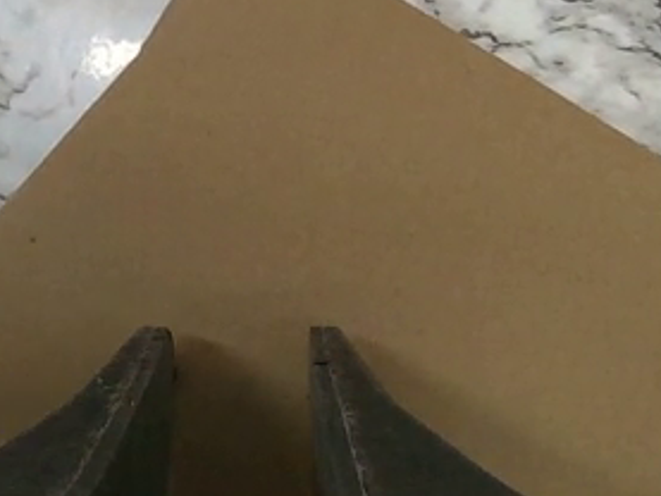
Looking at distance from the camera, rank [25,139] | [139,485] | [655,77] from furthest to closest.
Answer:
[25,139], [655,77], [139,485]

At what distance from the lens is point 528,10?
19.1 cm

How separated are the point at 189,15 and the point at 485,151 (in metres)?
0.06

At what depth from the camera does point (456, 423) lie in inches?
5.86

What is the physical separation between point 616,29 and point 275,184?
8.0 cm

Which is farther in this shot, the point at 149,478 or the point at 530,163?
the point at 530,163

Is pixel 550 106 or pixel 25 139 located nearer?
pixel 550 106

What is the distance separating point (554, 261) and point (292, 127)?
0.05 meters

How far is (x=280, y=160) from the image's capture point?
15.6 cm

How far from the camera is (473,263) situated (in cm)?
15.2

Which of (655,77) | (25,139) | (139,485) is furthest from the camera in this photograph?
(25,139)

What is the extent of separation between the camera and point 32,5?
0.706ft

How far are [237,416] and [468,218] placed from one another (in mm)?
49

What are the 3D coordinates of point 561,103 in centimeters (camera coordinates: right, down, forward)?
(3.8, -2.4, 15.6)

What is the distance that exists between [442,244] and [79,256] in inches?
2.37

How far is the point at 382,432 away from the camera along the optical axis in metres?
0.10

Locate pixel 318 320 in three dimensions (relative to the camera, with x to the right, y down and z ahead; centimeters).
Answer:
(-0.2, 1.2, 15.3)

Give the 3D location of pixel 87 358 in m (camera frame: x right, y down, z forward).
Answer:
(-0.040, 0.018, 0.154)

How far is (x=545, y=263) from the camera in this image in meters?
0.15

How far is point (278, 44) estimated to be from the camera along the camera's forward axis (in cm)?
16.0

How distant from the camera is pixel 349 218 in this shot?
15.4 centimetres

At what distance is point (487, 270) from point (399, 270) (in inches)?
0.55

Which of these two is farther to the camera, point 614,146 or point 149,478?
point 614,146
